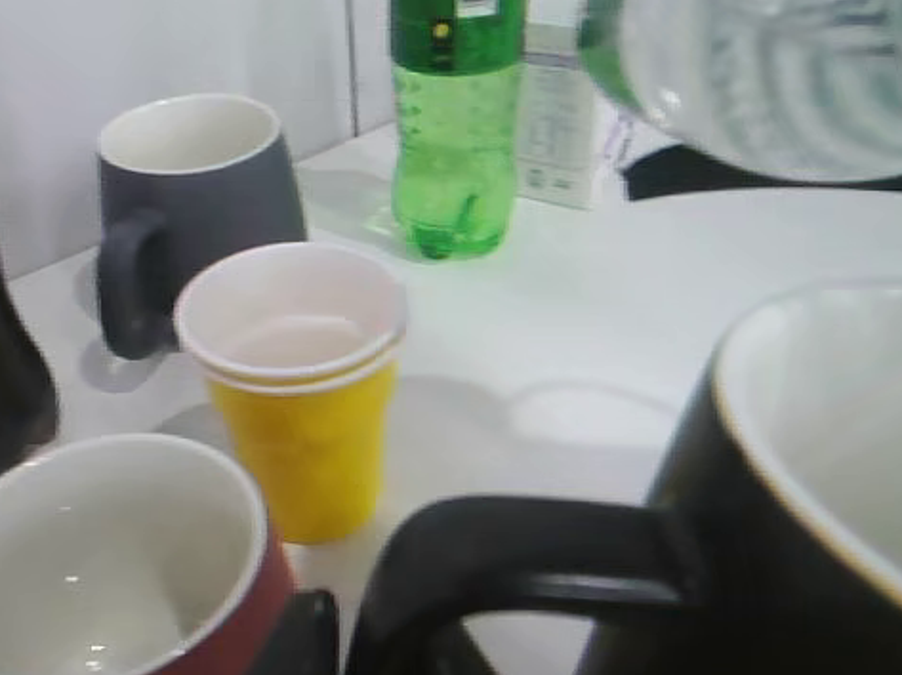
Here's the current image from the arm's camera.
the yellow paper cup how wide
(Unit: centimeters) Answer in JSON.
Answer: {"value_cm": 6.0}
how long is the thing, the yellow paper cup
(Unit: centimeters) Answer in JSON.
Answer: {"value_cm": 9.2}
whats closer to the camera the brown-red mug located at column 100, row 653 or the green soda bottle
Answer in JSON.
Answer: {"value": "brown-red mug"}
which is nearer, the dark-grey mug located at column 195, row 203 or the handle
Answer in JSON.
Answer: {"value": "handle"}
